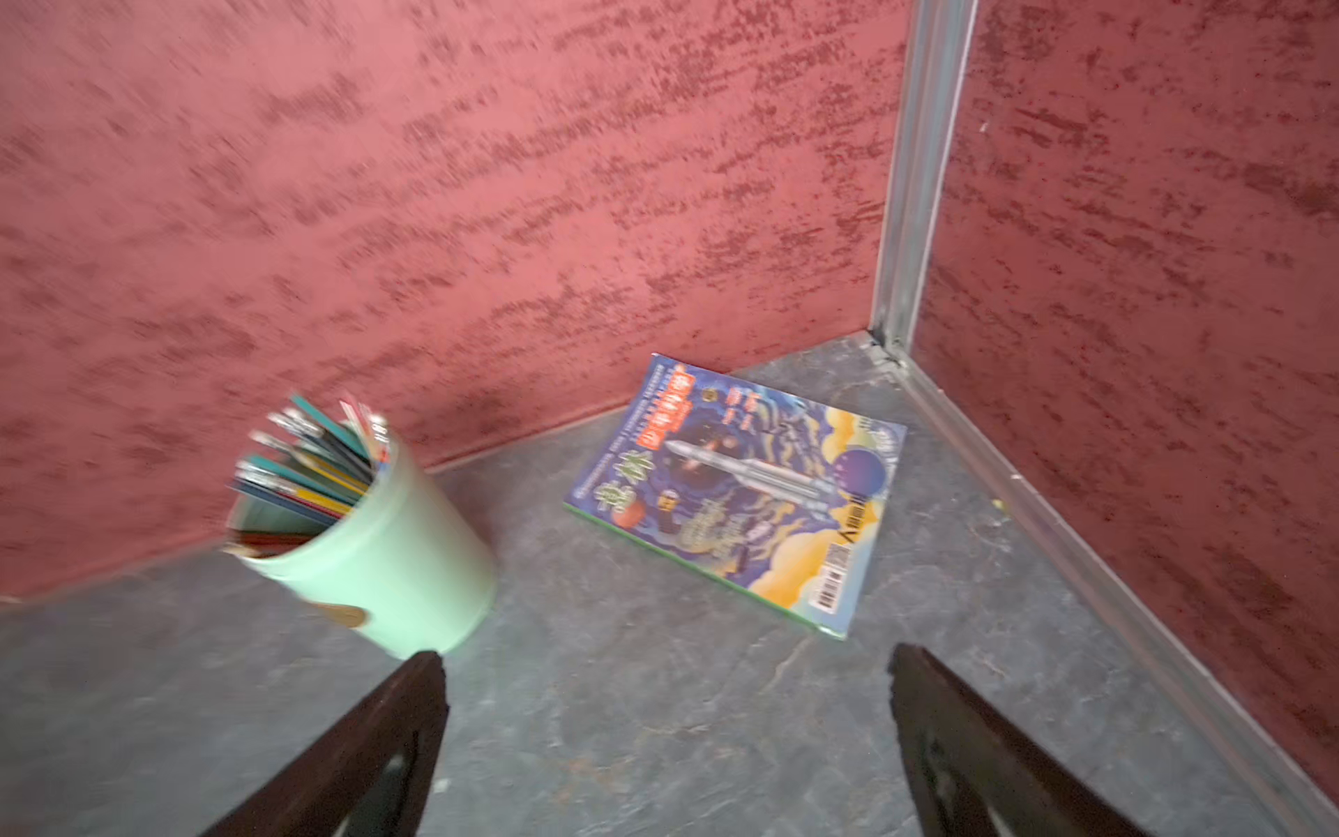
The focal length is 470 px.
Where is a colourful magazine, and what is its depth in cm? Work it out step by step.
Position in the image: (740, 485)
Opposite edges: (627, 416), (877, 536)
Span in the image = sqrt((877 - 627)**2 + (536 - 416)**2) = 277 px
Actual span ~ 25.2 cm
Depth = focal length * actual span / span in the image = 470 * 25.2 / 277 = 42.8 cm
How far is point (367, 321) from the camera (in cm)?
43.0
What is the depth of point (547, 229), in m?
0.414
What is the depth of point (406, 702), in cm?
8.2
